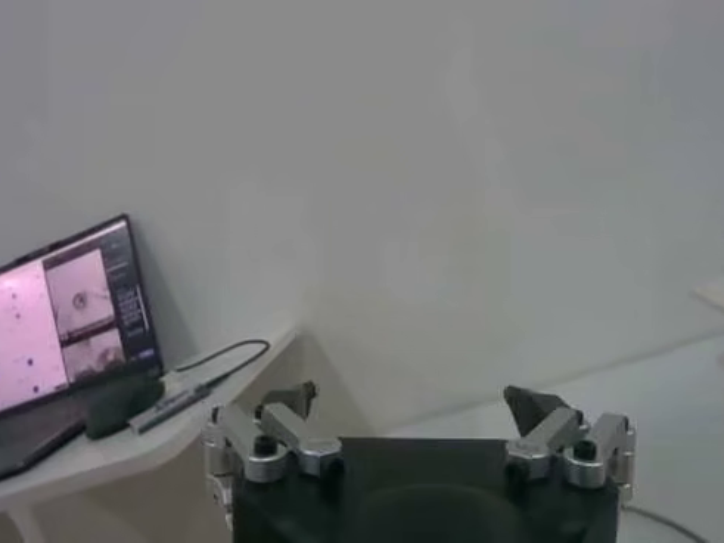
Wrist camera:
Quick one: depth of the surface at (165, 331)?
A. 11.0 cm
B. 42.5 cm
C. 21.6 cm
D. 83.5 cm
D. 83.5 cm
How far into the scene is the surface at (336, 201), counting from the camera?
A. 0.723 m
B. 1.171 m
A. 0.723 m
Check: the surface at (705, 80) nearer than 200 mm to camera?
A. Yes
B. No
B. No
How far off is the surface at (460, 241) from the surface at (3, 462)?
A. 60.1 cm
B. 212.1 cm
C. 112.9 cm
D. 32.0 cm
A. 60.1 cm
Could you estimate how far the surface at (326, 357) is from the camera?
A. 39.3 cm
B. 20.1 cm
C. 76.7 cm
C. 76.7 cm
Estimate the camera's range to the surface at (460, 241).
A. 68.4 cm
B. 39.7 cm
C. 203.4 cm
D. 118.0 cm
A. 68.4 cm
